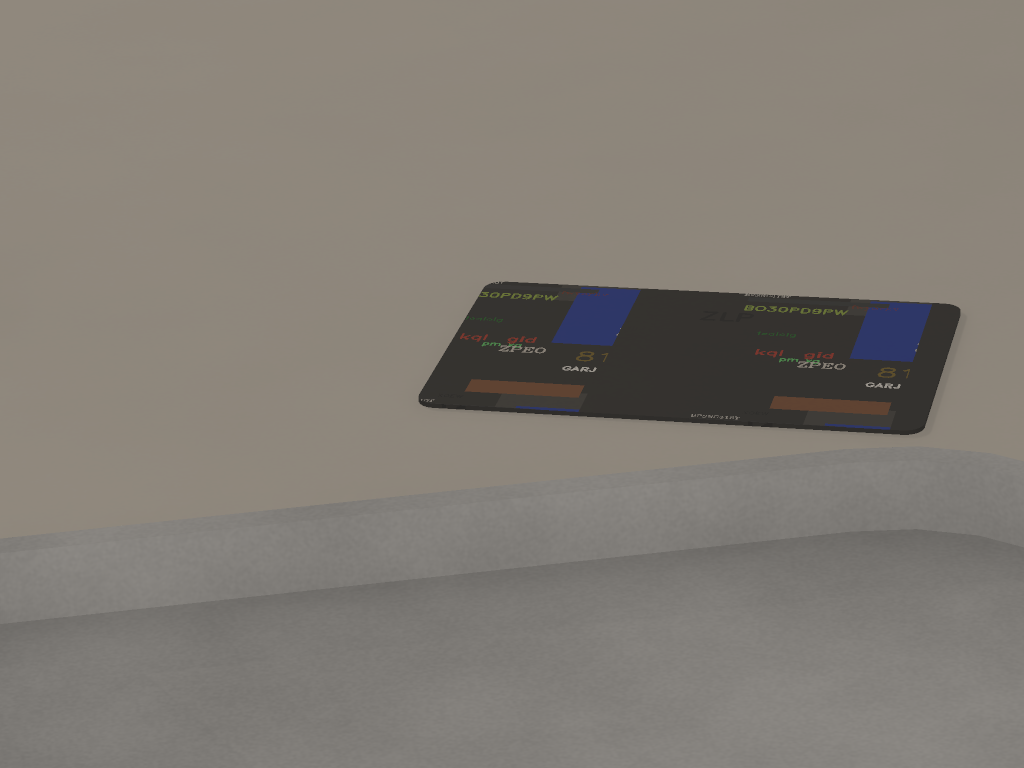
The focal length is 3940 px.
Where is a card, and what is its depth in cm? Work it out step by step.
Location: (697, 357)
Opposite edges: (449, 345), (942, 370)
Size in the image = √((942 − 449)² + (370 − 345)²) = 494 px
True size ≈ 8.6 cm
Depth = focal length × true size / size in the image = 3940 × 8.6 / 494 = 68.6 cm
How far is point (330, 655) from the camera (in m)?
0.578
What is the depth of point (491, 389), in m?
0.669
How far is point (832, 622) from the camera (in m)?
0.581
